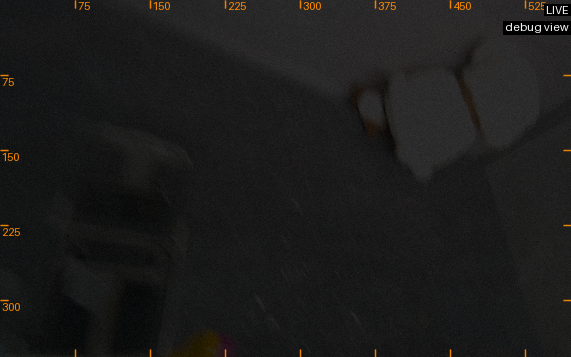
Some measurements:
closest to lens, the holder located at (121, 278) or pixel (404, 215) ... holder located at (121, 278)
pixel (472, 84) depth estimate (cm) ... 52.9
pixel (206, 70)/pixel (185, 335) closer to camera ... pixel (185, 335)
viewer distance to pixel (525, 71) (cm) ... 49.8
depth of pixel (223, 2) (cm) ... 51.7
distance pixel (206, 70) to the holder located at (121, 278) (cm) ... 28.6
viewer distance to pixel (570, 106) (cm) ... 63.4
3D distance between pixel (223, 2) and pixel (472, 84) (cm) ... 38.8
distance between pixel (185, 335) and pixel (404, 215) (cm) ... 36.2
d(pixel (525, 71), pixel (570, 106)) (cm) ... 23.5
